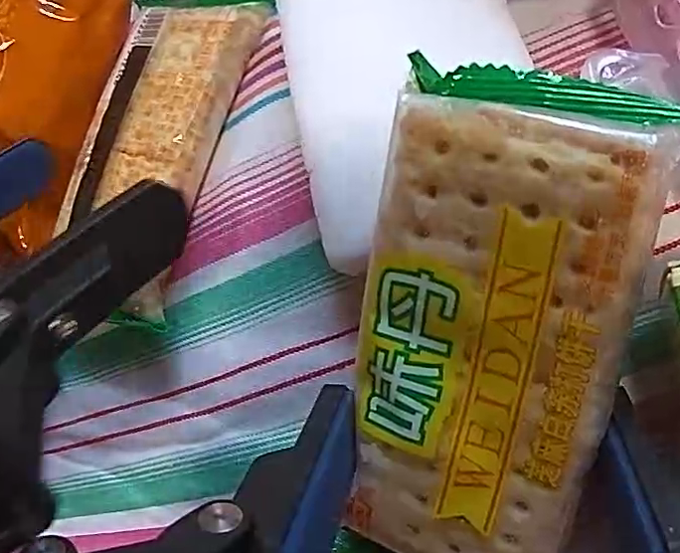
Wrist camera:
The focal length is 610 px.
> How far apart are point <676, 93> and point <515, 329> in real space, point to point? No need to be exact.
63 mm
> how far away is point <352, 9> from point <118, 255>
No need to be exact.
85 mm
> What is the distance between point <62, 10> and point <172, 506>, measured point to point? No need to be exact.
163 mm
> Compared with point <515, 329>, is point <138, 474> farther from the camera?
yes
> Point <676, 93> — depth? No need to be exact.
111 mm
